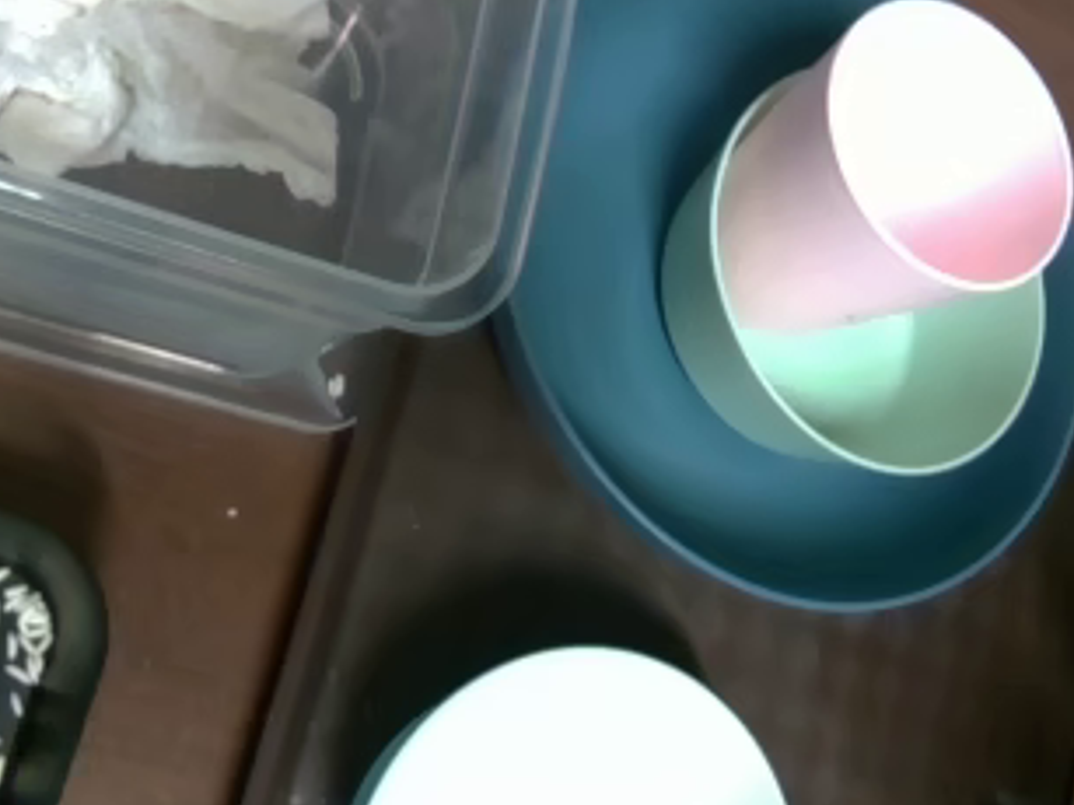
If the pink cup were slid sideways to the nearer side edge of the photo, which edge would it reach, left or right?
right

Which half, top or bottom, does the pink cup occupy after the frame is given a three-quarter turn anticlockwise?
bottom

